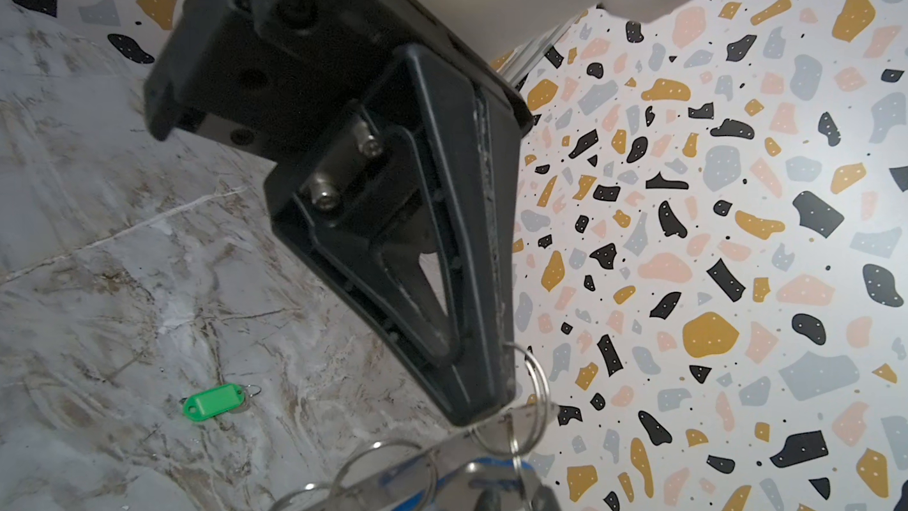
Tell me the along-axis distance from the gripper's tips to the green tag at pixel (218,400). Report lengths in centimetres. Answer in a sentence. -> The forward offset of the green tag at pixel (218,400) from the gripper's fingertips along the gripper's pointing direction is 22.7 cm.
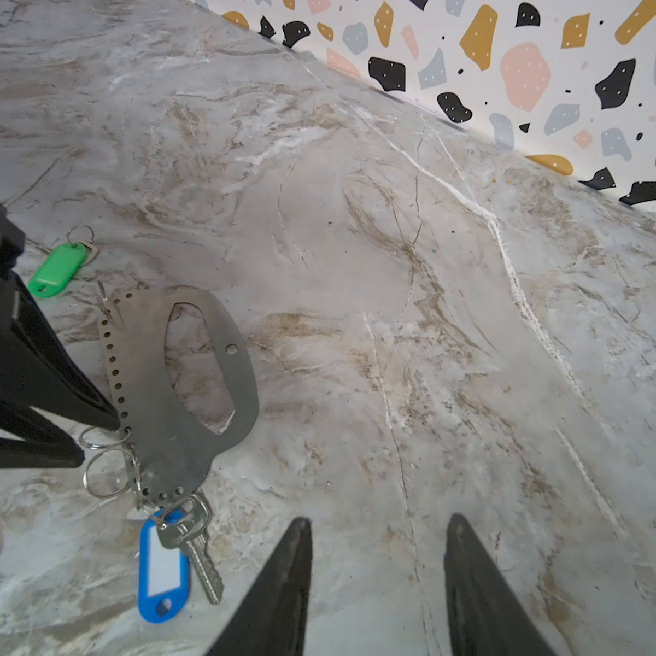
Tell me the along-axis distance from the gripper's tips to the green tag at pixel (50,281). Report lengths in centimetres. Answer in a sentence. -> The forward offset of the green tag at pixel (50,281) from the gripper's fingertips along the gripper's pointing direction is 19.1 cm.
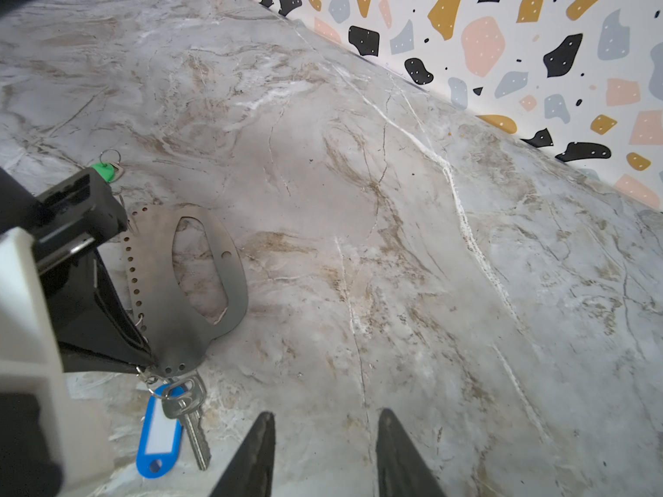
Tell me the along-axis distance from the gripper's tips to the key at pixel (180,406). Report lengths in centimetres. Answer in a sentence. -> The forward offset of the key at pixel (180,406) from the gripper's fingertips along the gripper's pointing direction is 7.1 cm.
